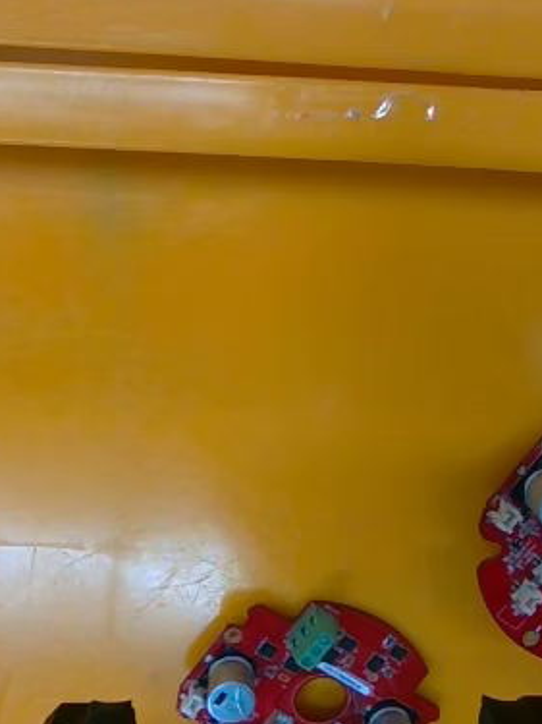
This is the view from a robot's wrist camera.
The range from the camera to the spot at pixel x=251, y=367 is 23.3 centimetres.
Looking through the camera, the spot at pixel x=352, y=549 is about 25.6 centimetres away.
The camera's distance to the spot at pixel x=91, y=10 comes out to 13.9 centimetres.
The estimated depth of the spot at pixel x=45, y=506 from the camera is 25.4 centimetres.
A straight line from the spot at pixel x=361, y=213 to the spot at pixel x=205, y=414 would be 7.9 centimetres long.
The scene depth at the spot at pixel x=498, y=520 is 23.5 centimetres.
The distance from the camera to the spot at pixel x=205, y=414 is 24.0 centimetres.
